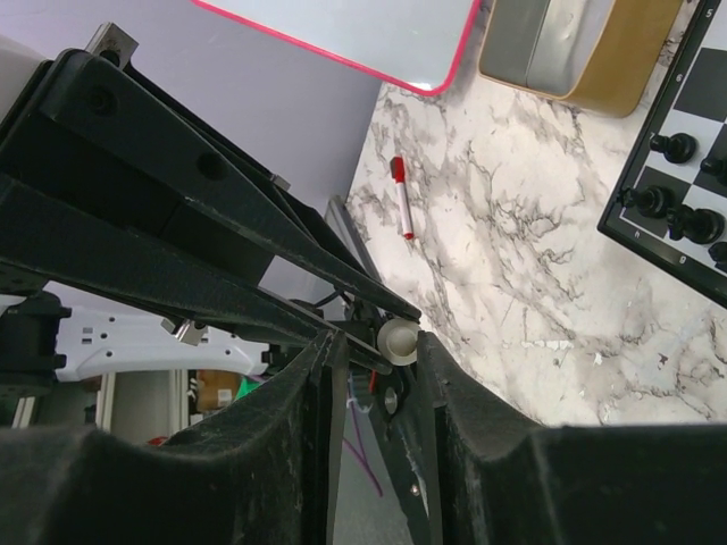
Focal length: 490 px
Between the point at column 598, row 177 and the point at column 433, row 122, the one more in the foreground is the point at column 598, row 177.
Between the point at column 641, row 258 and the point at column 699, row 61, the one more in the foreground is the point at column 699, row 61.
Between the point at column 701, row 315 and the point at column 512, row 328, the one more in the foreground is the point at column 701, row 315.
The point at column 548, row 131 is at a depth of 36.4 cm.
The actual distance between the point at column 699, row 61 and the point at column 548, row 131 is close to 12.7 cm.
